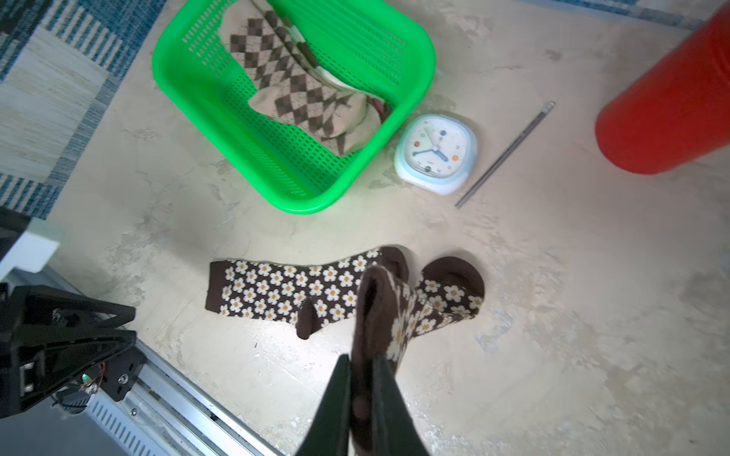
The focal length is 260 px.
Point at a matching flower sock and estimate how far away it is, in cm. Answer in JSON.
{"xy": [434, 304], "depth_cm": 32.3}
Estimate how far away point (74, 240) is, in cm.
48.1
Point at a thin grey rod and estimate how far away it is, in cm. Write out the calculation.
Location: (506, 154)
Endpoints: (457, 207), (553, 101)
Span in the image = sqrt((553 - 457)**2 + (207 - 101)**2) = 143 px
Real span ~ 19.2 cm
Distance = focal length * real span / span in the image = 260 * 19.2 / 143 = 34.9 cm
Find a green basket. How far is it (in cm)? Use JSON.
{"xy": [301, 206], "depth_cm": 29.7}
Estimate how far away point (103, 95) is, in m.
0.545
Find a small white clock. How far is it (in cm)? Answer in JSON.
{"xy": [436, 152], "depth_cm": 34.5}
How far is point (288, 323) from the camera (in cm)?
37.9
